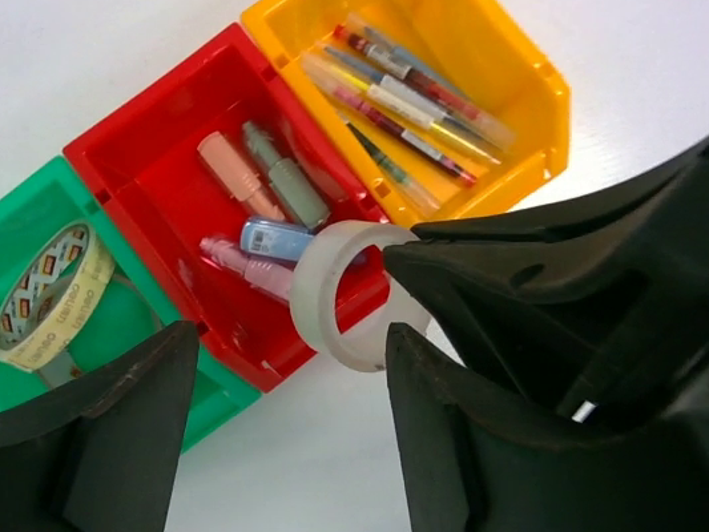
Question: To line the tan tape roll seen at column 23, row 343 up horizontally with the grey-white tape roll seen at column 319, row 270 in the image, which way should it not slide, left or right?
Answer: left

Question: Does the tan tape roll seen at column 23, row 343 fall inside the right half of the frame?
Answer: no

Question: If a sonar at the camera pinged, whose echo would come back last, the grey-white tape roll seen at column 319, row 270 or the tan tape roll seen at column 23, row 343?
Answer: the tan tape roll

